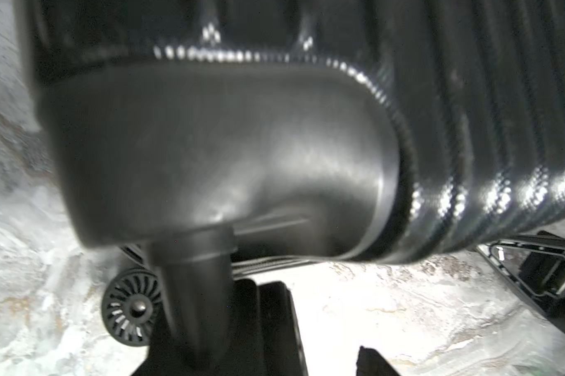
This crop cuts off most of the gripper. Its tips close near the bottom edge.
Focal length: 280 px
the wheel caster at (x=131, y=299) offset left or right of the jaws: 10.2 centimetres to the left
sensor-to-wheel caster at (x=131, y=299) distance: 20.6 centimetres
